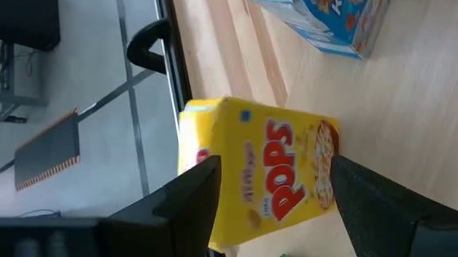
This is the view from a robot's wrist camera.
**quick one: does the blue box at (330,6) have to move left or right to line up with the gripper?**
left

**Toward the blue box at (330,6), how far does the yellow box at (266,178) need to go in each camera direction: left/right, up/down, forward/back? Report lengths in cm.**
right: 3.6, then up: 9.7, then back: 0.1

